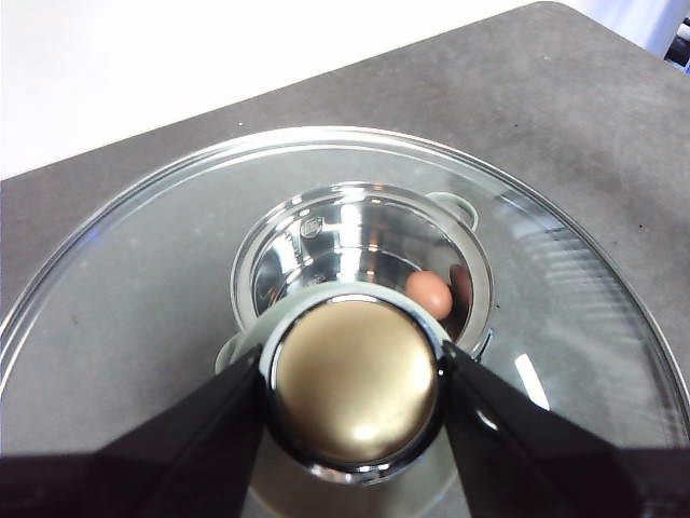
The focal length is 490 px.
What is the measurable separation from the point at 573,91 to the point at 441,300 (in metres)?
0.572

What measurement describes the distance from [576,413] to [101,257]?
582 mm

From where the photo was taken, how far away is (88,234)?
0.185m

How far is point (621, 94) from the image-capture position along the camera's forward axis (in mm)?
849

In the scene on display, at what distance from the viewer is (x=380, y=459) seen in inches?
3.95

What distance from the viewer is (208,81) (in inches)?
30.54

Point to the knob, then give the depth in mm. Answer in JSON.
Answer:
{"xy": [356, 382], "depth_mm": 105}

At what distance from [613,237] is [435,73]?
433mm

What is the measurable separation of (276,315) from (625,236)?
0.652 m

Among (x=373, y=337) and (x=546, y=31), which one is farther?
(x=546, y=31)

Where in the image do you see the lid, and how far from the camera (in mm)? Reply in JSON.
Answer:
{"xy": [163, 313], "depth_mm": 575}

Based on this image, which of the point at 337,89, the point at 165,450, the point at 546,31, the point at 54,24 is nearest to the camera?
the point at 165,450

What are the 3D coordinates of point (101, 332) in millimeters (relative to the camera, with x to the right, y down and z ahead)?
(-285, 83, 558)

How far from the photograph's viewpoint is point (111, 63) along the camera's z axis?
2.200ft

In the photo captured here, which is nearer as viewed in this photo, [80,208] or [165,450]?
[165,450]

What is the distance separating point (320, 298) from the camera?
115 millimetres

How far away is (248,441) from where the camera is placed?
0.108 m

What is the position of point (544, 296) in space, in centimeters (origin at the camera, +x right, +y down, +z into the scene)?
(22.9, 4.4, 58.7)

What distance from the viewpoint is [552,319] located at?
569 mm
